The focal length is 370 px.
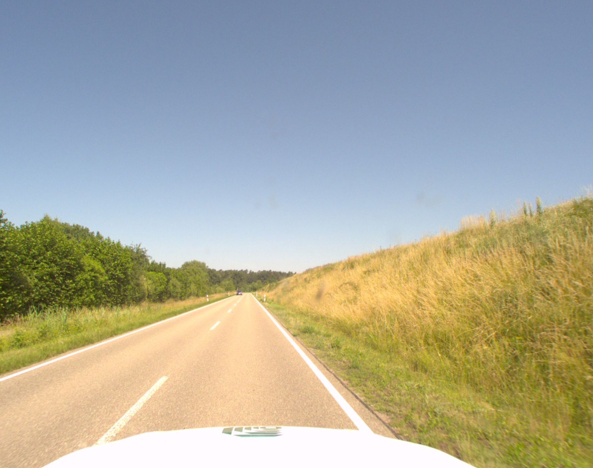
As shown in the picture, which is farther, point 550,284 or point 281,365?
point 550,284

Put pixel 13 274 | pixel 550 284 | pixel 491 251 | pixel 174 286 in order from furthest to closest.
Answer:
pixel 174 286 > pixel 13 274 > pixel 491 251 > pixel 550 284

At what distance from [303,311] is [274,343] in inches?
530

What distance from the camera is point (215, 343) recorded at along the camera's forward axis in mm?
9939

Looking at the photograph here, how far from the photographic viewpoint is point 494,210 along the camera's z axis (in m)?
17.6

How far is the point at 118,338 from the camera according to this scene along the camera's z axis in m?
10.8

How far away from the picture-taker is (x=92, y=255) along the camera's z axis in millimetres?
30762

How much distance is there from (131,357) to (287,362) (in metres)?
3.66

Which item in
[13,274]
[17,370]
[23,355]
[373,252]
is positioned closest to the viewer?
[17,370]

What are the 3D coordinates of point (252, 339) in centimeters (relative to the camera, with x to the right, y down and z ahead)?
(-140, 324, 1096)

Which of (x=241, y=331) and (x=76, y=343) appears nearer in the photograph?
(x=76, y=343)

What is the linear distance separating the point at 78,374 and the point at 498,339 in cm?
744

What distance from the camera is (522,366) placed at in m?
6.63

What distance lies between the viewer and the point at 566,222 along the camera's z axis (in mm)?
11387

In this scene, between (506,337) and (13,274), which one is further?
(13,274)

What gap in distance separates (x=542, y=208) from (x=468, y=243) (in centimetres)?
307

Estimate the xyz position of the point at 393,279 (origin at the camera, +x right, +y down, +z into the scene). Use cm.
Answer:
(432, 214, 1747)

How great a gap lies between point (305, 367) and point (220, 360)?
1923 mm

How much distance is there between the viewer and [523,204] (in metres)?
16.9

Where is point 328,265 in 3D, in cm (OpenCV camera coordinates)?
(397, 440, 5013)

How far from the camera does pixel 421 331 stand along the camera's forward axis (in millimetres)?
9611

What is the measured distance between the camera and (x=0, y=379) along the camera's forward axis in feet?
17.7

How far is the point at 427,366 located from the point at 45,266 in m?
23.6
